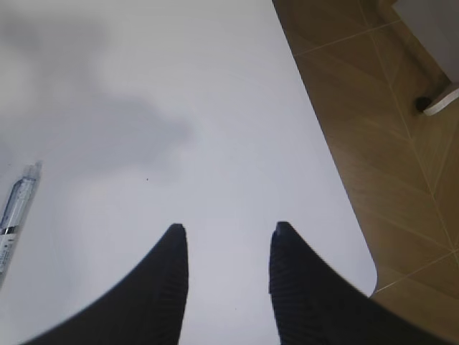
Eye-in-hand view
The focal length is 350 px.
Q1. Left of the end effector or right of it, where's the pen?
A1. left

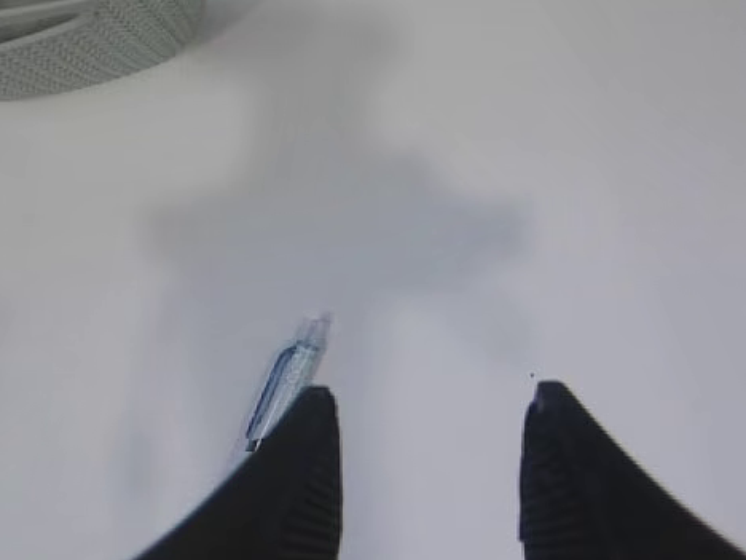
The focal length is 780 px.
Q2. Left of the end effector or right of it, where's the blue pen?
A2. left

